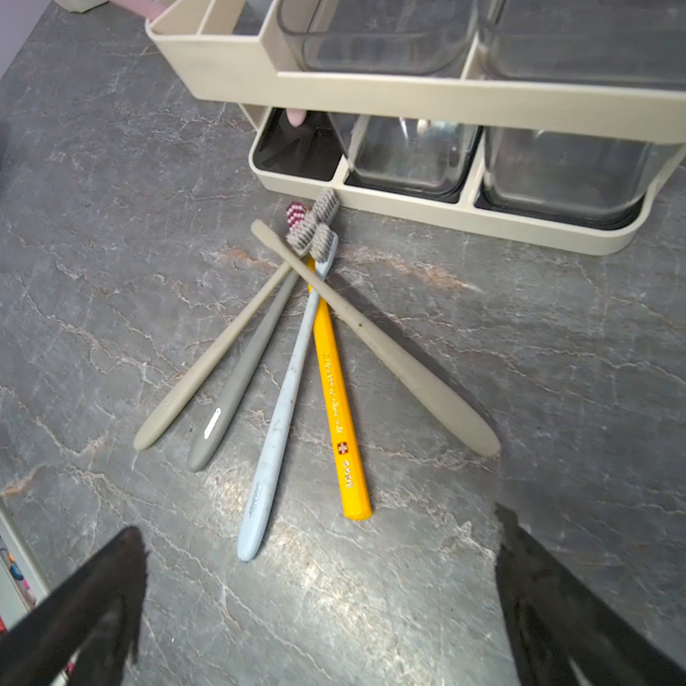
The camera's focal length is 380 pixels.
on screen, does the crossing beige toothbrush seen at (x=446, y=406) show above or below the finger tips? Above.
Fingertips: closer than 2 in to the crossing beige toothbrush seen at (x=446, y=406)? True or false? False.
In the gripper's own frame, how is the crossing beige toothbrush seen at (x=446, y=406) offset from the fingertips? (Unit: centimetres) 6.3 cm to the right, 2.8 cm down, 9.5 cm forward.
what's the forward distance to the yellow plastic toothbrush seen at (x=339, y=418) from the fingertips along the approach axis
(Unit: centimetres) Around 10.6 cm.
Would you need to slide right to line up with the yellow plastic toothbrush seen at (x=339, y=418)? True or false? True.
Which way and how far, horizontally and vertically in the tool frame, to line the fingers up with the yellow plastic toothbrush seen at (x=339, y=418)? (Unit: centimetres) 1.1 cm to the right, 4.4 cm down.
